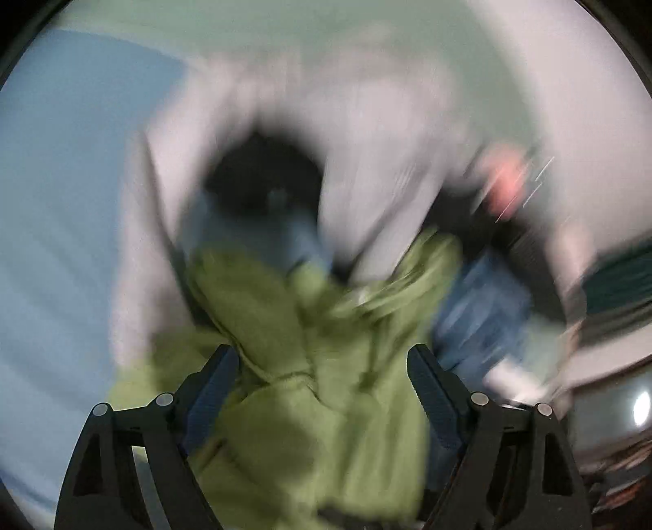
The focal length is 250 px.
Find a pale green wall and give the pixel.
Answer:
(253, 36)

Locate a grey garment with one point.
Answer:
[387, 135]

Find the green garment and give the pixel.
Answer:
(309, 391)

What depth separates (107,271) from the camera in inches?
5.63
